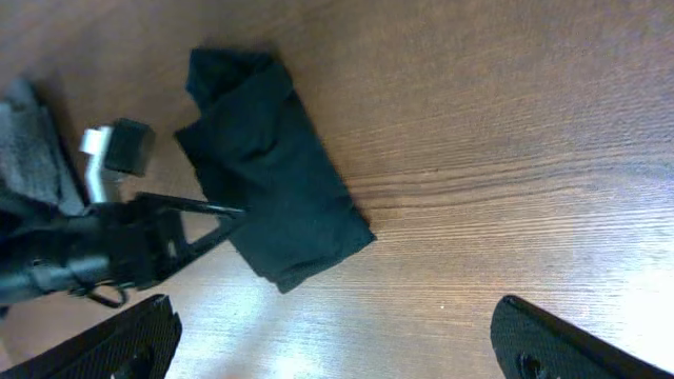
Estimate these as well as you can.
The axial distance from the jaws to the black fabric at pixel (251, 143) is twenty-three centimetres.
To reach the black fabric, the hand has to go left.
